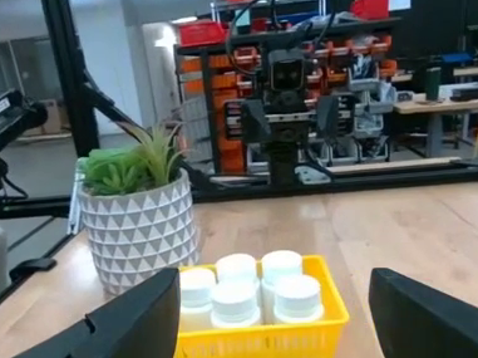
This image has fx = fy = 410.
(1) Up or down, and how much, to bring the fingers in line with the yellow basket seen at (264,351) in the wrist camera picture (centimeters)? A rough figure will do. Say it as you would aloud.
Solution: Down fifteen centimetres.
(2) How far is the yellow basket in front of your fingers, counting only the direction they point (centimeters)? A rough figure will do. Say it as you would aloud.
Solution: Sixteen centimetres.
